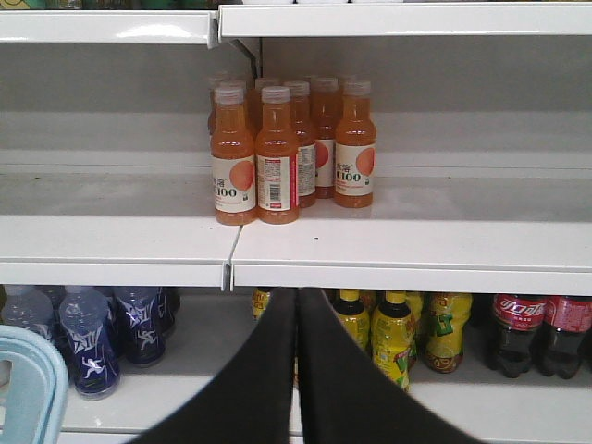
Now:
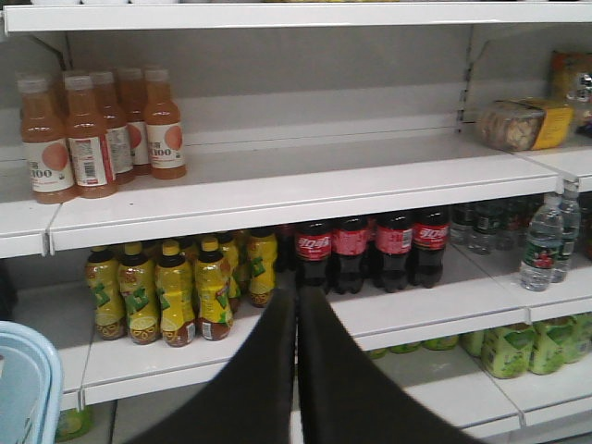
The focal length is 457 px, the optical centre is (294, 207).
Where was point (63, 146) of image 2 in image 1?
[251, 164]
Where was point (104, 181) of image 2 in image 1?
[287, 207]
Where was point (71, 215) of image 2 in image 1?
[251, 242]
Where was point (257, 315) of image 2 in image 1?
[435, 384]
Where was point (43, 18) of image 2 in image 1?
[256, 21]
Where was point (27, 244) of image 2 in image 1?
[207, 274]
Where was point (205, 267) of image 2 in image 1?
[388, 323]
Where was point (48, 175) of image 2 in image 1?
[233, 194]
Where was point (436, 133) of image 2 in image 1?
out of view
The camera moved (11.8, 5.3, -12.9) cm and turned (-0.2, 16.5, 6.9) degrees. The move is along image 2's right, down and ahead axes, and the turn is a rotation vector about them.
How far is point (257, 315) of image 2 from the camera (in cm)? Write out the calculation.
In image 1: (435, 384)
Lens distortion: small
Corrected for the turn = (435, 384) rotated by (0.2, -16.5, -6.9) degrees = (318, 364)
Disparity in x = 318 - 257 = 61 px
Pixels from centre = 318 - 294 = 24 px
Depth = (focal length * move right - pixels from centre * move ahead) / disparity = (457 * 11.8 - 24 * (-12.9)) / 61 = (5392.6 - (-309.6)) / 61 = 5702.2 / 61 = 93.5 cm
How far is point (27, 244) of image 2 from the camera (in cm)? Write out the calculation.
In image 1: (207, 274)
Lens distortion: small
Corrected for the turn = (207, 274) rotated by (0.2, -16.5, -6.9) degrees = (69, 299)
Disparity in y = 299 - 244 = 55 px
Pixels from centre = 299 - 207 = 92 px
Depth = (focal length * move down - pixels from centre * move ahead) / disparity = (457 * 5.3 - 92 * (-12.9)) / 55 = (2422.1 - (-1186.8)) / 55 = 3608.9 / 55 = 65.6 cm
